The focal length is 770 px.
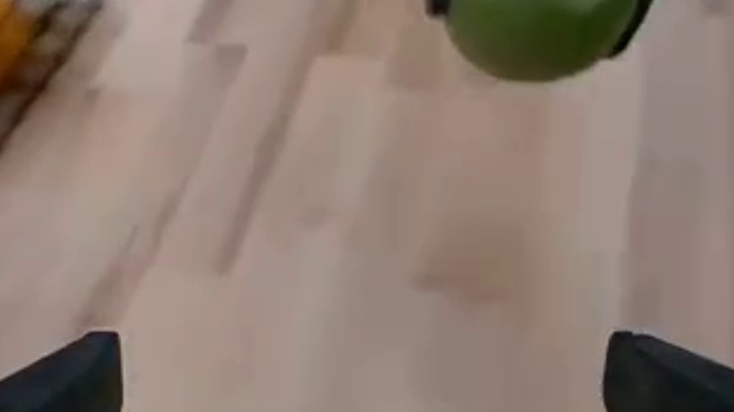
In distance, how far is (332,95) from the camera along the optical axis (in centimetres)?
43.4

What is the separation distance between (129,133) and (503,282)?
0.736ft

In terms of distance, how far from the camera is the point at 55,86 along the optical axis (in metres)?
0.459

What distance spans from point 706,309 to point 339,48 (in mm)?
241

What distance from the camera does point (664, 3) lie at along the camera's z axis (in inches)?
17.96

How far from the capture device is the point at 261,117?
42.9cm

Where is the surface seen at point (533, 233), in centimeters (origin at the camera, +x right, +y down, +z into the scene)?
(7.8, 1.3, 37.1)

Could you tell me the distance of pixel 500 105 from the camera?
0.421 metres

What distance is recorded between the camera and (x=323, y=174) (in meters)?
0.402

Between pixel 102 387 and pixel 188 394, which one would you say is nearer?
pixel 102 387

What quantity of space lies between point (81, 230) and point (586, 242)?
252 millimetres

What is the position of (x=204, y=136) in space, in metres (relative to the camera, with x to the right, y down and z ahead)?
(-0.091, -0.039, 0.424)

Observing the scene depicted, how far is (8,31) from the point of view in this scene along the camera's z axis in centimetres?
43.0

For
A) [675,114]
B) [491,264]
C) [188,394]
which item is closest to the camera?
[188,394]

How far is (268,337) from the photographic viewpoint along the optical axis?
0.348 metres

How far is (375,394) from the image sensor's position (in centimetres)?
32.9

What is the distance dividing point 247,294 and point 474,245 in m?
0.110

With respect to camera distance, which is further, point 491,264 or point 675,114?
point 675,114

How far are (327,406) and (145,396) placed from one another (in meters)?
0.083

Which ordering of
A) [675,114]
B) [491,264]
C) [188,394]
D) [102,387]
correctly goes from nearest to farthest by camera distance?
1. [102,387]
2. [188,394]
3. [491,264]
4. [675,114]

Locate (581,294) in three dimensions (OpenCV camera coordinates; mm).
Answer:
(94, 40, 350)

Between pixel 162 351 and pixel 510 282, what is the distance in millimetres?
163

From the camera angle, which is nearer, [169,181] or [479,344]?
[479,344]
